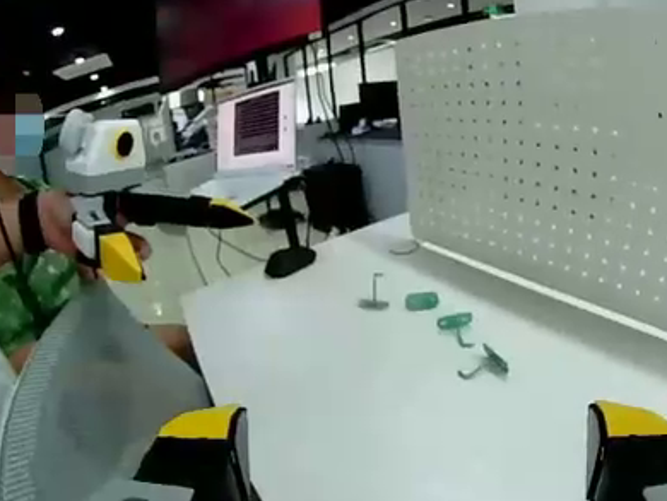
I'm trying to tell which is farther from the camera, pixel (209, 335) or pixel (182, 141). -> pixel (182, 141)
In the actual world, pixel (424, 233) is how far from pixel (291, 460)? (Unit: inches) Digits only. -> 18.1
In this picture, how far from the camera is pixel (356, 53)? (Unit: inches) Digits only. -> 190.6
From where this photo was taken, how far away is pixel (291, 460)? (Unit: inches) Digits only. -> 11.2
